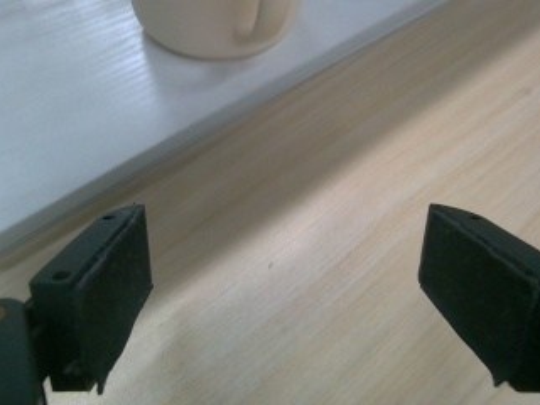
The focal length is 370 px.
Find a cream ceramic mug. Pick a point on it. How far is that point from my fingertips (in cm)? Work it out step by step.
Where the fingertips would meet: pixel (281, 223), depth ≈ 11.2 cm
Cream ceramic mug: pixel (205, 29), depth ≈ 16.7 cm
Ahead = object depth − fingertip depth = 16.7 − 11.2 = 5.5 cm
Right of the fingertips ≈ -3.0 cm
Down from the fingertips ≈ -8.6 cm
Straight-line distance = √(ahead² + right² + down²) = √(5.5² + (-3.0)² + (-8.6)²) = 10.6 cm
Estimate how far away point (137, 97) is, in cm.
16.4
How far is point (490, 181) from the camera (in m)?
0.164
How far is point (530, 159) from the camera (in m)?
0.173
